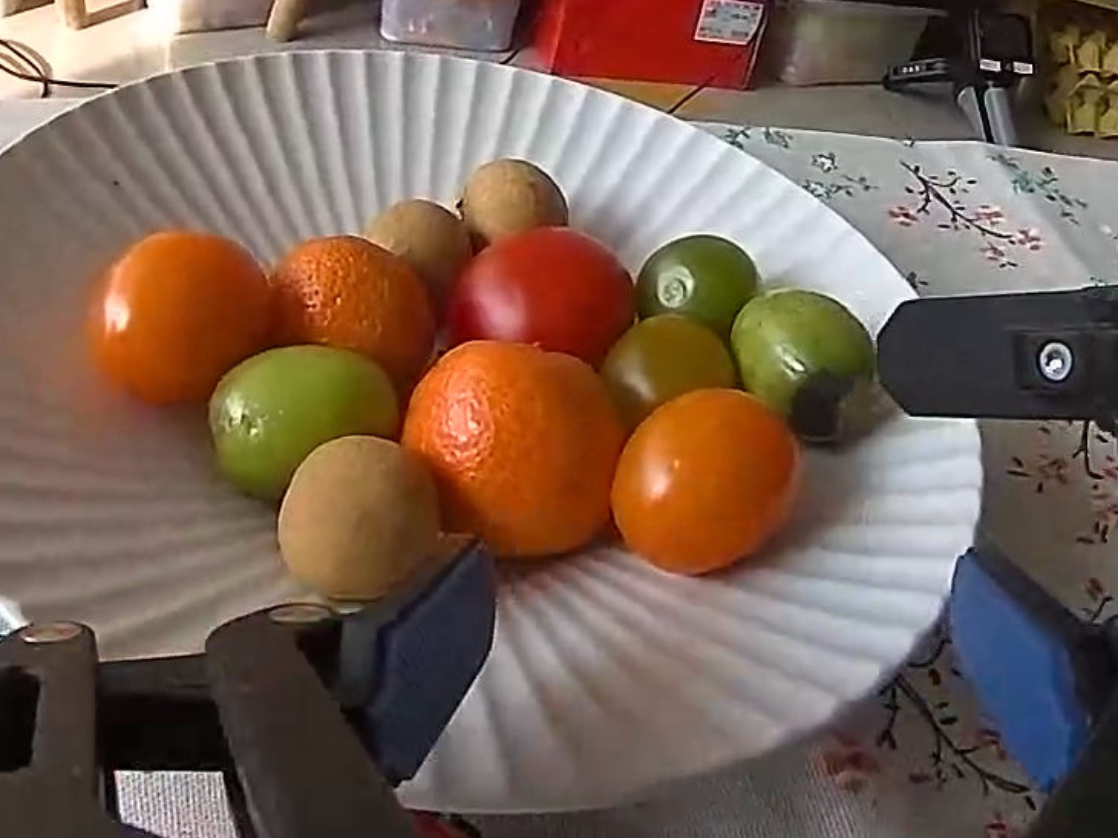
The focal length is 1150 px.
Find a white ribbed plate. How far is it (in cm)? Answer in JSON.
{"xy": [80, 501], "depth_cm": 16.0}
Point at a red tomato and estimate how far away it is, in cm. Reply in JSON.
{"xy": [539, 287], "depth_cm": 22.5}
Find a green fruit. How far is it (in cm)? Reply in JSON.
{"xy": [284, 405], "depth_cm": 18.3}
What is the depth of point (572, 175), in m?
0.281
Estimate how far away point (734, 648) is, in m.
0.174
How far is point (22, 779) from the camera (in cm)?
6.4
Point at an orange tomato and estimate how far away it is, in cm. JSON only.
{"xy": [183, 308], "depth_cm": 18.5}
